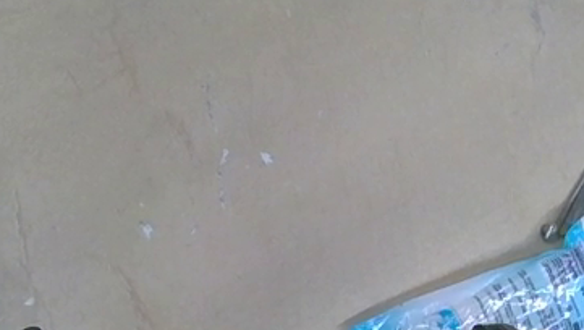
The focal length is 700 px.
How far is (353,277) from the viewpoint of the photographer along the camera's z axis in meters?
0.36

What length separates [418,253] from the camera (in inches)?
14.63

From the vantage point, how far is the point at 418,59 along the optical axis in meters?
0.40

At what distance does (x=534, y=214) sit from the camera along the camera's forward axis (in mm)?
392

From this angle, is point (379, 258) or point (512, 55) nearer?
point (379, 258)

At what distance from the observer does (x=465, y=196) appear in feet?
1.26

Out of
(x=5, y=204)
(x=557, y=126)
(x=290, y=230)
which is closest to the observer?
(x=5, y=204)

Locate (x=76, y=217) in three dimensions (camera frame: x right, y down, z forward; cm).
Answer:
(-10.4, 2.6, 33.7)

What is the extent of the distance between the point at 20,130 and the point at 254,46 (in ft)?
0.41

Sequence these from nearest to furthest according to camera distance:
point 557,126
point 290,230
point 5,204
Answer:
1. point 5,204
2. point 290,230
3. point 557,126

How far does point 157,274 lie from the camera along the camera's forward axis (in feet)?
1.11

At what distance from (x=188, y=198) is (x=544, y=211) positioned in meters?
0.20

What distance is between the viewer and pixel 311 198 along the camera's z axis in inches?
14.35

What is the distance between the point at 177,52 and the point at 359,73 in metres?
0.10

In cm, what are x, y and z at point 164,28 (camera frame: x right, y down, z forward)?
(-6.6, -6.9, 36.6)

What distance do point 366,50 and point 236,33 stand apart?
0.07 metres

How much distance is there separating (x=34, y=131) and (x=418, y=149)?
0.20m

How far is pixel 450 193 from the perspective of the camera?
38.3cm

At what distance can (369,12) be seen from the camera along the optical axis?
0.39 m

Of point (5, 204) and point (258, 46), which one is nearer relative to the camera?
point (5, 204)

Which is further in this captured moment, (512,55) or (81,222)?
(512,55)

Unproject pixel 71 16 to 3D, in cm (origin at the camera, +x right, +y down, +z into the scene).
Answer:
(-11.0, -7.3, 35.7)

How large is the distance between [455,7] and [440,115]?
0.07 metres
